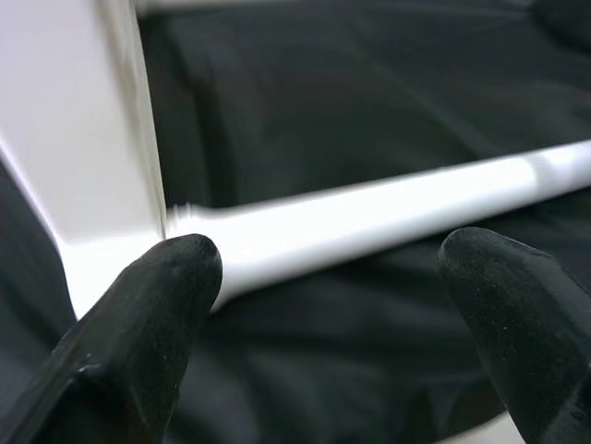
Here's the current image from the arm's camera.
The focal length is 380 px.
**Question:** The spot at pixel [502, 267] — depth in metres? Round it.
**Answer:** approximately 0.08m

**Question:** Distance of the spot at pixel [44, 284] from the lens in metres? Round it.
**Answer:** approximately 0.19m

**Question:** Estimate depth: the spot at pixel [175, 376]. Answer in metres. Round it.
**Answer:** approximately 0.07m

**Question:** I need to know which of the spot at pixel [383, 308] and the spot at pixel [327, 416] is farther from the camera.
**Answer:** the spot at pixel [383, 308]

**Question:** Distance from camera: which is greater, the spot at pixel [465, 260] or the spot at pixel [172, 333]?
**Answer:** the spot at pixel [465, 260]

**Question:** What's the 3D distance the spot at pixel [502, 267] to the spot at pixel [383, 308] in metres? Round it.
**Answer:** approximately 0.11m

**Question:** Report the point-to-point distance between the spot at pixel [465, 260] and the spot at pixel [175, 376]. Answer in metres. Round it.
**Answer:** approximately 0.07m

